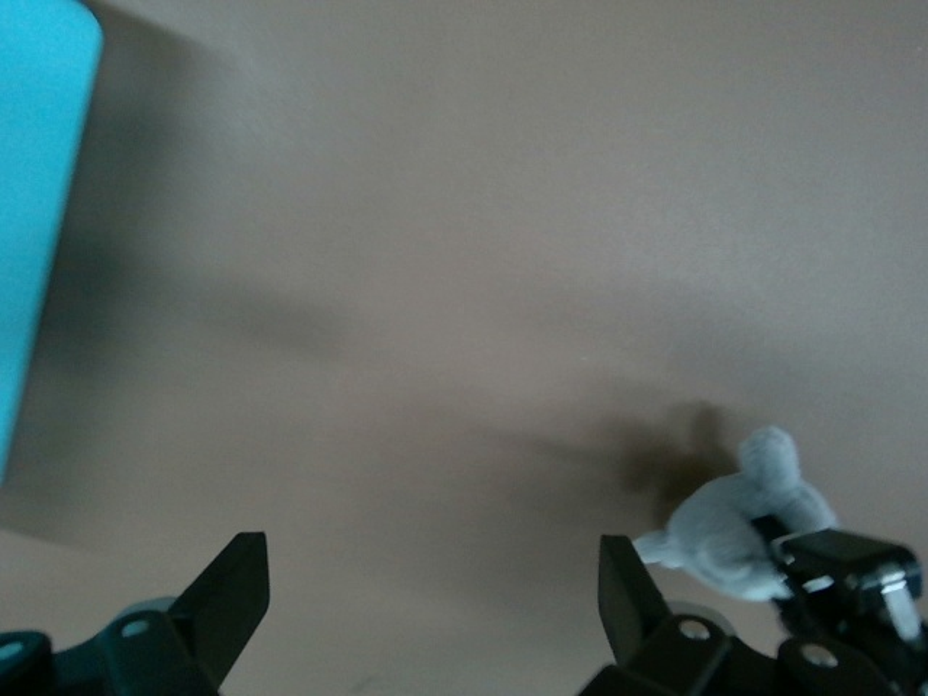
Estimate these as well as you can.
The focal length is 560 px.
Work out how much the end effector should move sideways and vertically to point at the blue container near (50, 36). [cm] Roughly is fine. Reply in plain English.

I'd say 21 centimeters left and 22 centimeters up.

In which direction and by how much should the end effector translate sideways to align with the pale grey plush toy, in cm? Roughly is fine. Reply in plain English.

That's 15 centimeters right.

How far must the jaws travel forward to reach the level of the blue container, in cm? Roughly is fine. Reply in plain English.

It's 15 centimeters.

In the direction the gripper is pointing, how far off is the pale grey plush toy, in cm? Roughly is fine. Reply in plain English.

Close to 16 centimeters.

